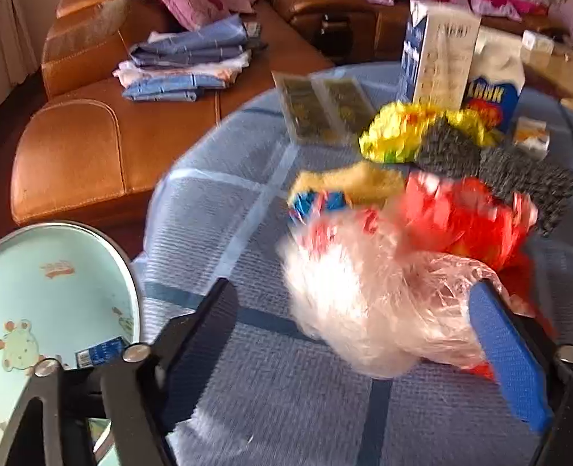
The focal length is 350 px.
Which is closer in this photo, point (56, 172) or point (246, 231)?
point (246, 231)

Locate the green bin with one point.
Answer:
[34, 330]

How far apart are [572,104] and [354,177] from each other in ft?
3.366

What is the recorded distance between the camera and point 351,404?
0.155m

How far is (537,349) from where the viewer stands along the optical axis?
0.066 m

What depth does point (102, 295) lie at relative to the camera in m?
0.314

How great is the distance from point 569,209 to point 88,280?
452 millimetres

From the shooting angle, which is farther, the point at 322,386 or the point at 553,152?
the point at 553,152

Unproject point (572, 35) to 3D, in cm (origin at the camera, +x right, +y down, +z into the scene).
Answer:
(260.8, -181.0, 205.6)

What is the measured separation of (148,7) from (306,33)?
83.6cm

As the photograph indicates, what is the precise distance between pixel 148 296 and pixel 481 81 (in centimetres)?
33.4

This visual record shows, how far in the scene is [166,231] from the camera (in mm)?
235

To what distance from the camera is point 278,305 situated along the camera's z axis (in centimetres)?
19.5

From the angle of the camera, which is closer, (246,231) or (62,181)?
(246,231)

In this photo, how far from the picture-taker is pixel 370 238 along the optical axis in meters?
0.142

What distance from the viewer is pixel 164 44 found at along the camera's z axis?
88.8 cm

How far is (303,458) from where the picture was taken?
134 millimetres

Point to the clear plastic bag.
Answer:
(381, 307)

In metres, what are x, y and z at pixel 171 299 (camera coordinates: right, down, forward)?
(-0.068, 0.040, 0.197)
